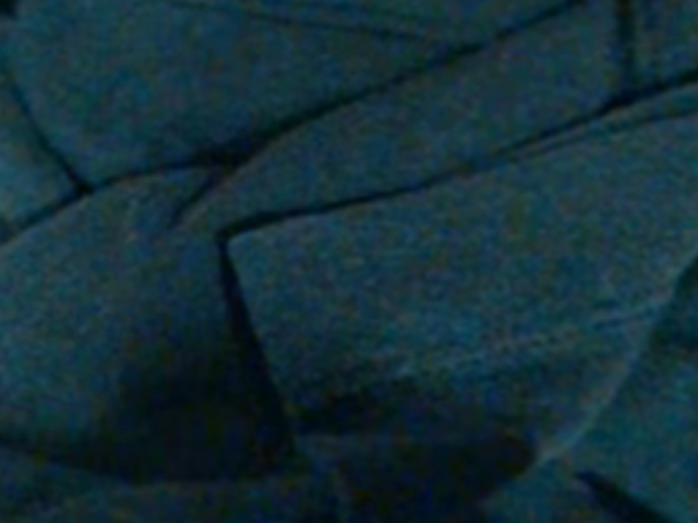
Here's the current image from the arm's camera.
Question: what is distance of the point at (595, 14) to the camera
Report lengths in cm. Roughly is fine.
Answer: ~13 cm.

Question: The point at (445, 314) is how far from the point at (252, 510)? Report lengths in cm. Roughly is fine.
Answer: ~3 cm.

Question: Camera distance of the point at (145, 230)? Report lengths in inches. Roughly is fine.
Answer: ~5 in.

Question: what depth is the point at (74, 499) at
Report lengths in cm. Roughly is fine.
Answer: ~11 cm.

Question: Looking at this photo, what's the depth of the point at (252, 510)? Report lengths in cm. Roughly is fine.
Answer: ~10 cm.

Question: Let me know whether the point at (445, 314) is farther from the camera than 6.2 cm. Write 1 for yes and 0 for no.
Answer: 1

